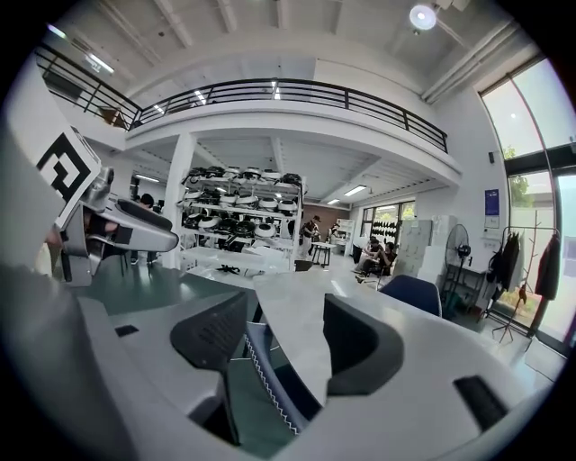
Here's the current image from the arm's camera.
Prompt: Tell me how far into the scene the spot at pixel (382, 276) sits, measured from the camera. Roughly is fine. Use a full sentence.
Response: The spot at pixel (382, 276) lies at roughly 3.3 metres from the camera.

Prompt: dist the spot at pixel (176, 230) to the spot at pixel (182, 192)? Roughly is fine. Use a full sentence.
Response: The distance separating the spot at pixel (176, 230) and the spot at pixel (182, 192) is roughly 0.7 metres.

Prompt: Is the spot at pixel (211, 153) set back farther from the camera than the spot at pixel (176, 230)?
Response: Yes.

Prompt: For this image, determine the depth of the spot at pixel (227, 183). Roughly is fine. Use a full sentence.
Response: Looking through the camera, the spot at pixel (227, 183) is about 2.0 metres away.

Prompt: how far away is the spot at pixel (227, 183) from the spot at pixel (294, 150)
Roughly is fine. Reply in plain English.
Response: Straight-line distance, the spot at pixel (294, 150) to the spot at pixel (227, 183): 1.7 metres.

Prompt: Identify the one closer to the camera: the spot at pixel (368, 166) or the spot at pixel (182, 192). Use a full sentence.
Response: Of the spot at pixel (368, 166) and the spot at pixel (182, 192), the lower depth value goes to the spot at pixel (182, 192).

Prompt: Depth of the spot at pixel (294, 150) from the viewer? Roughly is fine. Use a full sentence.
Response: In this image, the depth of the spot at pixel (294, 150) is roughly 2.8 metres.

